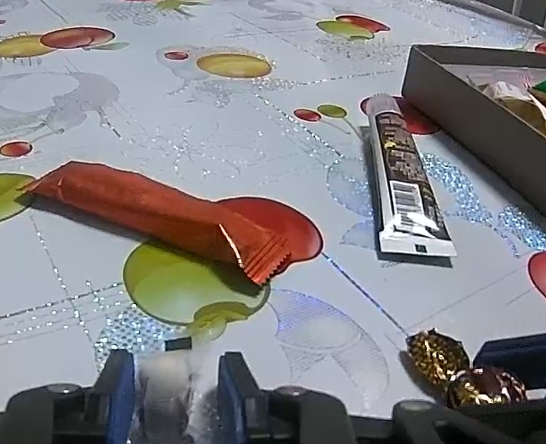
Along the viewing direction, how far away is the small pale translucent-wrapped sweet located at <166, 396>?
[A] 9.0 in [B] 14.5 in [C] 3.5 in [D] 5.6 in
D
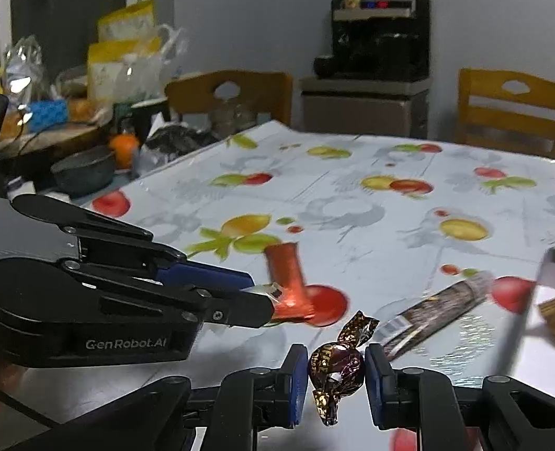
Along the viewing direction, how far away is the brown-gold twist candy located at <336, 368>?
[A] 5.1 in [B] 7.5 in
A
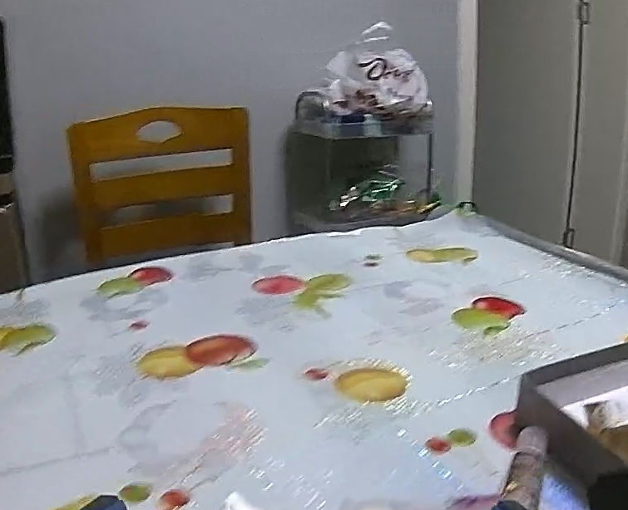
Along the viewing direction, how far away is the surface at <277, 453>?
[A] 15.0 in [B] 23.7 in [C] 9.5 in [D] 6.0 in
A
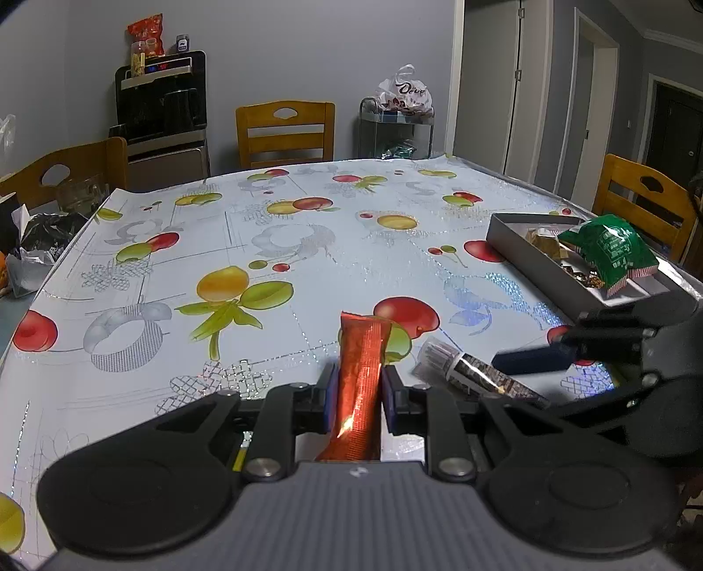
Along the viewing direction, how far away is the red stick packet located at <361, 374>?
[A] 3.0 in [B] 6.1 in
B
